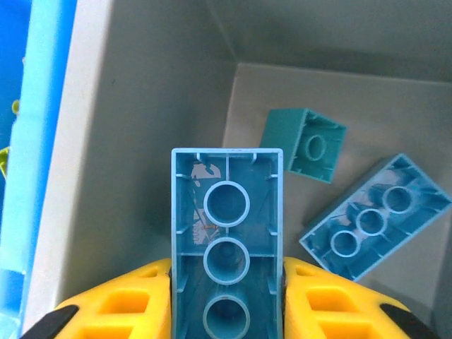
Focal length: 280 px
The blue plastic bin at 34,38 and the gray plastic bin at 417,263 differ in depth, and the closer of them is the blue plastic bin.
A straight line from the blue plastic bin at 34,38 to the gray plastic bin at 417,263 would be 7.4 inches long.
